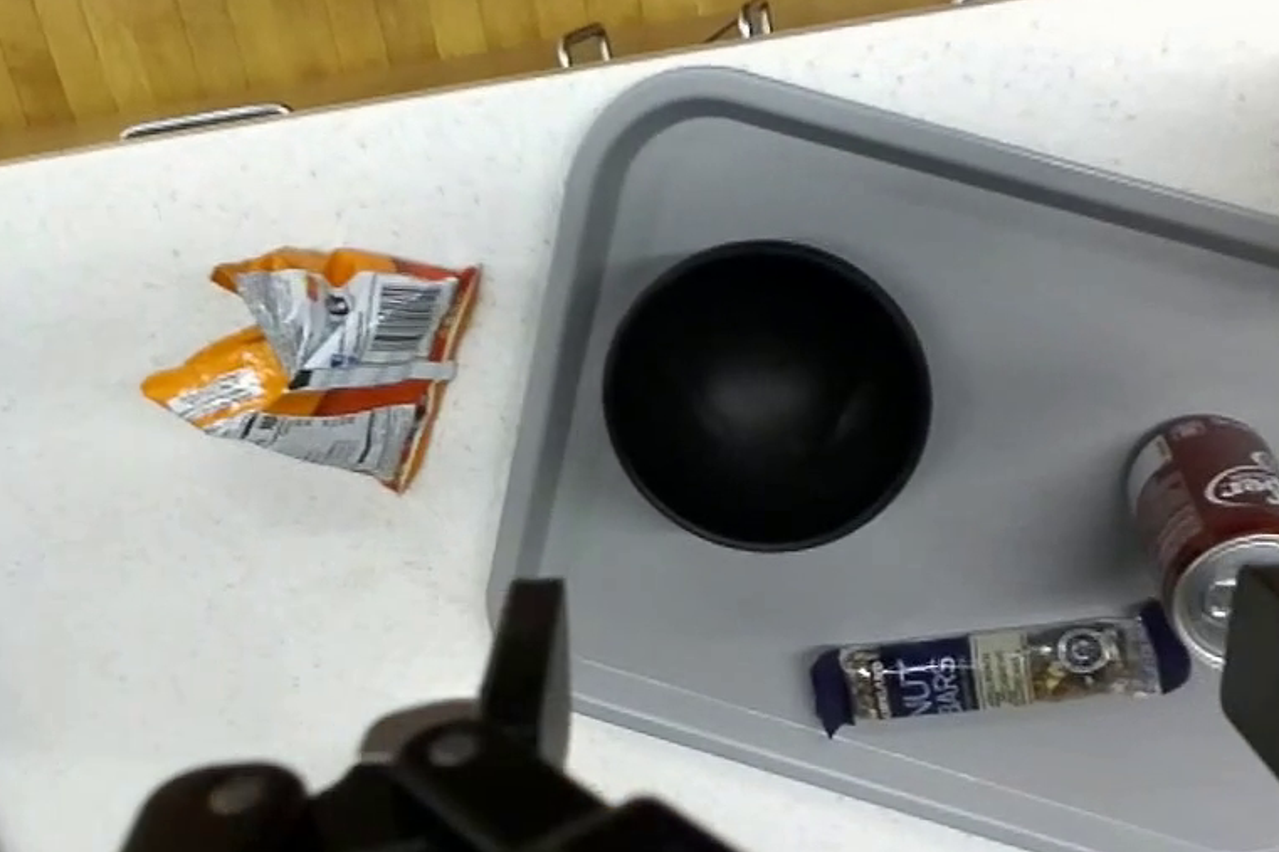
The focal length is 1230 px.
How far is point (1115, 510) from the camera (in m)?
0.513
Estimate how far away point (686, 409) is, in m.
0.498
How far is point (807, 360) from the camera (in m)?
0.497
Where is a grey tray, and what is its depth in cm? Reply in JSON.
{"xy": [1116, 301], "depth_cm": 47.8}
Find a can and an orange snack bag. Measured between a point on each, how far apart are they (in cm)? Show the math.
Can: pixel (1214, 503), depth ≈ 42.2 cm
Orange snack bag: pixel (316, 385), depth ≈ 49.6 cm
Offset across the image ≈ 33.3 cm
Depth offset = 49.6 - 42.2 = 7.4 cm
Total distance = √(offset across the image² + depth offset²) = √(33.3² + 7.4²) = 34.1 cm
